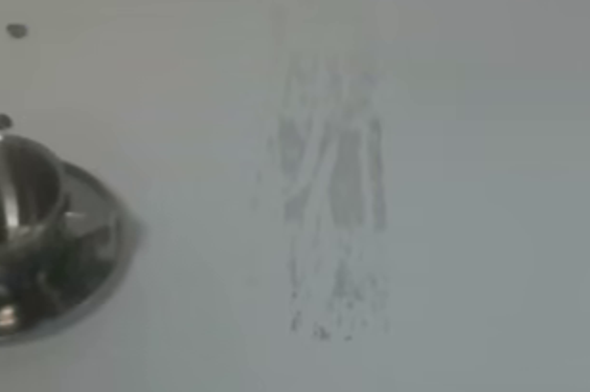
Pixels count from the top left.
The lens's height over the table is 35 cm.
